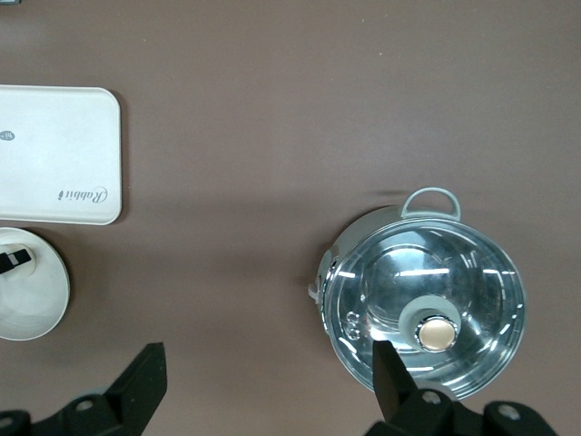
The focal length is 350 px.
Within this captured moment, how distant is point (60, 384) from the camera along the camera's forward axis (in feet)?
2.098

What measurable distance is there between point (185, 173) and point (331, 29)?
31.7 centimetres

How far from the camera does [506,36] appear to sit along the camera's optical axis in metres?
0.504

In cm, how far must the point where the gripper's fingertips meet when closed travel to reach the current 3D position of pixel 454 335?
29.3

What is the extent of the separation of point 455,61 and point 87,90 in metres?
0.572

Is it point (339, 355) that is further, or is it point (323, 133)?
point (323, 133)

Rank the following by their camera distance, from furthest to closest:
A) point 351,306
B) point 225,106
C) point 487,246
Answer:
point 225,106, point 351,306, point 487,246

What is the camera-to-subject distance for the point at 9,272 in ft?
1.998

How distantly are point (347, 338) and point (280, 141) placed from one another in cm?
30.6

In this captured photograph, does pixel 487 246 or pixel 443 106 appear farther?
pixel 443 106

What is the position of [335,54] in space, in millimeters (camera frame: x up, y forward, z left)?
(249, 527, -64)

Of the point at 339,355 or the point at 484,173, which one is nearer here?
the point at 339,355

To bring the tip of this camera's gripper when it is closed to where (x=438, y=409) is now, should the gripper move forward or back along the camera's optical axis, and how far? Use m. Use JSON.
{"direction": "back", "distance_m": 0.065}

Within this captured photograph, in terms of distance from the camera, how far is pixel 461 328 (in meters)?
0.495

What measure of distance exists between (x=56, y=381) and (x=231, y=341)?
1.126ft

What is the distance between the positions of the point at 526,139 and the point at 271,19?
422 mm

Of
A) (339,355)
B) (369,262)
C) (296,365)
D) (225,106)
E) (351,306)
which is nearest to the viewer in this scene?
(339,355)

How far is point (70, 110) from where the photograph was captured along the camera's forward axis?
0.567 m

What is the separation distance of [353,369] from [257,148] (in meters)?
0.349

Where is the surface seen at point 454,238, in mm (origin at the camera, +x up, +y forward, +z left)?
(-24, 438, -202)

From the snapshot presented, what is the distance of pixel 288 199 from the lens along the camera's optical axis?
561 millimetres

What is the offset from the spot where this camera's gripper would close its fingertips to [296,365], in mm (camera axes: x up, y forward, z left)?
(-189, 433, -17)

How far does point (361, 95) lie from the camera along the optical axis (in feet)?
1.744

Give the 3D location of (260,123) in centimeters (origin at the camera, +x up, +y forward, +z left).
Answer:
(15.0, 54.9, 5.1)

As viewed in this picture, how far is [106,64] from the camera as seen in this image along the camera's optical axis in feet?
1.826

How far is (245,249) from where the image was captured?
0.578 m

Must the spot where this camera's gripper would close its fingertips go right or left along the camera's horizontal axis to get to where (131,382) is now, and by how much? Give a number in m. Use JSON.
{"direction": "left", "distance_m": 0.044}
